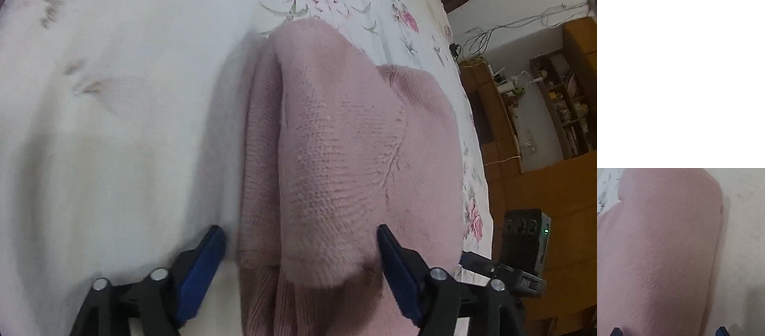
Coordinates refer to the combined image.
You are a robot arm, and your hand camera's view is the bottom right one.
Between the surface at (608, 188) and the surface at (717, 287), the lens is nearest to the surface at (717, 287).
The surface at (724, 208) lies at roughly 164 millimeters from the camera.
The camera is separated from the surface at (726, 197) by 168 millimeters.
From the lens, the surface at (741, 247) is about 137 millimeters away.
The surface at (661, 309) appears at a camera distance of 123 millimeters.
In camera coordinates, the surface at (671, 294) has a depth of 127 millimeters.
